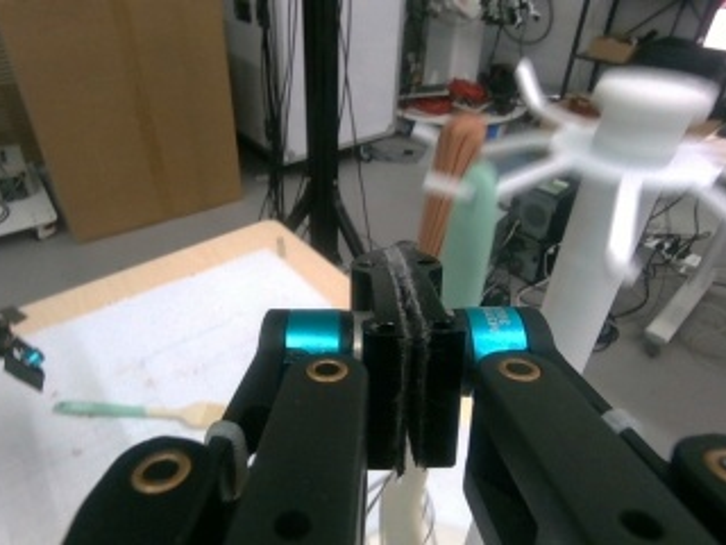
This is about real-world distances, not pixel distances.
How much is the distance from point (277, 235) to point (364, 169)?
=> ~5.8 ft.
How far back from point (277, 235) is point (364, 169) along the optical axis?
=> ~5.6 ft.
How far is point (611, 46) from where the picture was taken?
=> ~9.0 ft.
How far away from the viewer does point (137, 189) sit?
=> ~6.4 ft.
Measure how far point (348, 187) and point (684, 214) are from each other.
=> ~4.9 ft.
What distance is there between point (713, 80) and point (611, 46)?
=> ~1.8 ft.
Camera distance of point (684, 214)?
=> ~7.2 ft.
